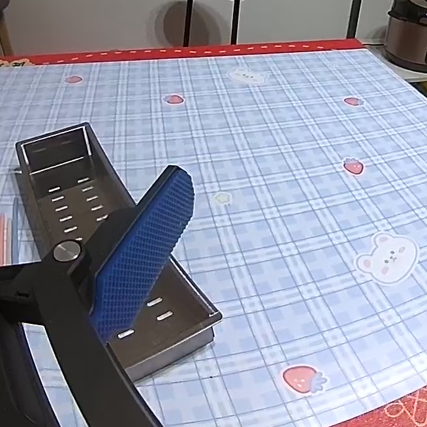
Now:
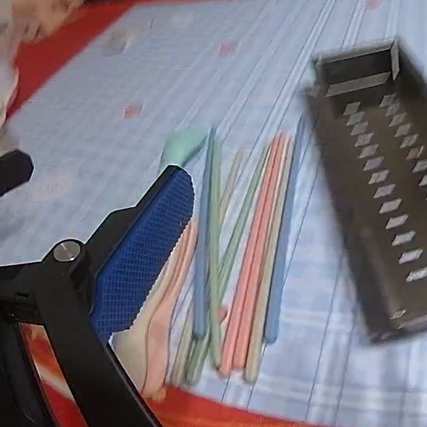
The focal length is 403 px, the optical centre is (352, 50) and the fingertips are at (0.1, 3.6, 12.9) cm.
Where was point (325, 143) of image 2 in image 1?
[34, 226]
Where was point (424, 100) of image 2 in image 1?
[110, 179]
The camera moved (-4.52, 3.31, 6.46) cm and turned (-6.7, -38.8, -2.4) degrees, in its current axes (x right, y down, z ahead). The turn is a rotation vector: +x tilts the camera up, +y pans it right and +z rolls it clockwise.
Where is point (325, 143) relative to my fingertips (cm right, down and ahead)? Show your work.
Same point in image 1: (34, 226)
Lens distortion: too large to triangulate
Depth by eye ≈ 35.6 cm
Right of the camera ≈ -2.5 cm
Down from the camera ≈ 8.4 cm
Offset = (right, down, depth) - fingertips = (-2.5, 8.4, 35.6) - (0.1, 3.6, 12.9) = (-2.6, 4.8, 22.7) cm
Between the fingers? no
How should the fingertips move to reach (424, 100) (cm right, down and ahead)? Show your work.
Same point in image 1: (110, 179)
Lens distortion: too large to triangulate
Depth by eye ≈ 35.3 cm
Right of the camera = (x - centre x) × depth / focal length = (424 - 352) × 35.3 / 403 = 6.3 cm
Down from the camera = (y - centre y) × depth / focal length = (100 - 50) × 35.3 / 403 = 4.4 cm
Offset = (right, down, depth) - fingertips = (6.3, 4.4, 35.3) - (0.1, 3.6, 12.9) = (6.2, 0.8, 22.4) cm
Between the fingers? no
